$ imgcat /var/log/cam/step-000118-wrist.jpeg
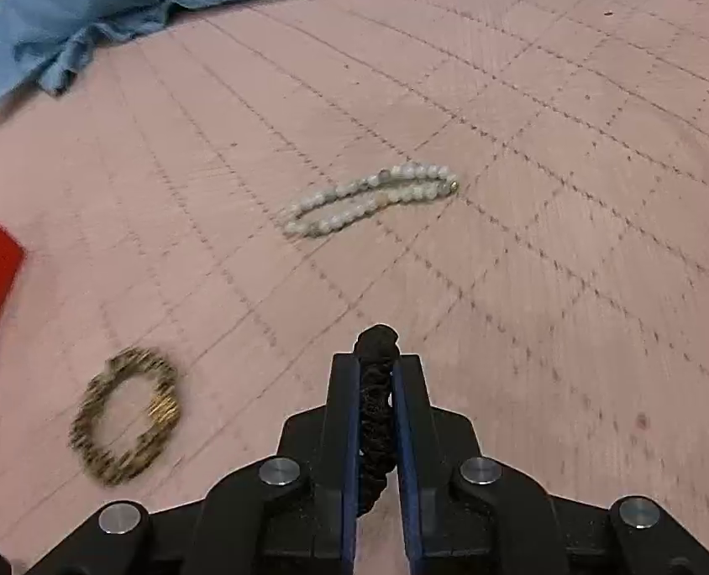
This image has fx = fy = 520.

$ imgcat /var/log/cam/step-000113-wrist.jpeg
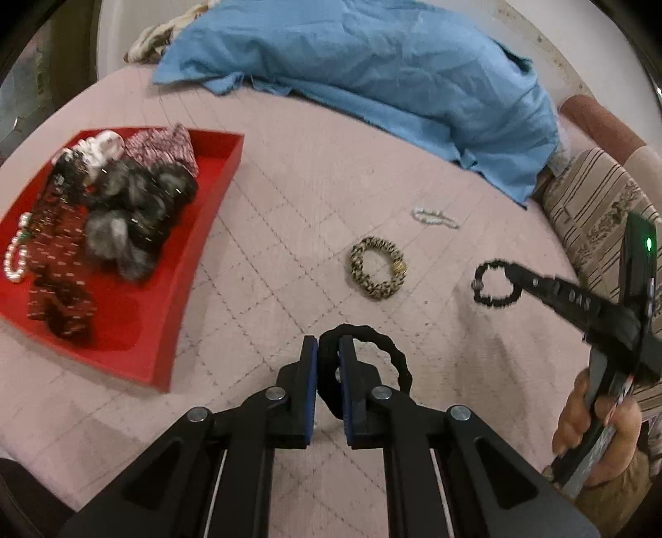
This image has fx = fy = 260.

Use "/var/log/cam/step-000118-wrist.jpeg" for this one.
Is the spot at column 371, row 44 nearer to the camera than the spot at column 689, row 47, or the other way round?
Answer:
the spot at column 689, row 47
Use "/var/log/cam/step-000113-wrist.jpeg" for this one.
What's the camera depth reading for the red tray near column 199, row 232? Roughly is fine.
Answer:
153 millimeters
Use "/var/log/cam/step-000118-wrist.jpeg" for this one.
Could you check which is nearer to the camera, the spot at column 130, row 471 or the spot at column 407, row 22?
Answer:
the spot at column 130, row 471
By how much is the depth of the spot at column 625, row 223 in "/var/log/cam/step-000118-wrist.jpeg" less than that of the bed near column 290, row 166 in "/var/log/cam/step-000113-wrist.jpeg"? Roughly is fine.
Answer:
88 millimeters
